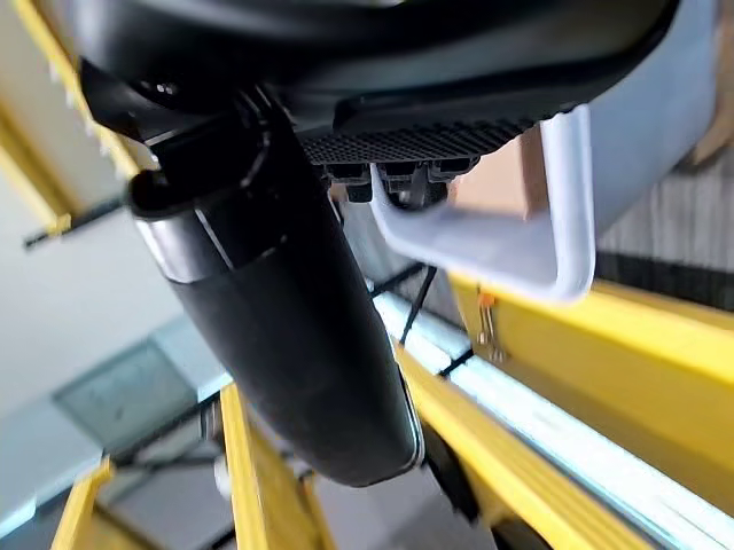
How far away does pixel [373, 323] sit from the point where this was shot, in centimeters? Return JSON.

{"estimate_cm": 7.2}

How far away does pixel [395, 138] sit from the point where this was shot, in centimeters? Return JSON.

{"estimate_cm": 7.0}

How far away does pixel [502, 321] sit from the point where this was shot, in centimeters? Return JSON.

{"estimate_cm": 99.8}

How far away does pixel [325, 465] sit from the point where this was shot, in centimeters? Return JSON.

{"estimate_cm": 8.3}

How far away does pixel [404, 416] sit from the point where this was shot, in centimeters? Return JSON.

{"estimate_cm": 8.6}

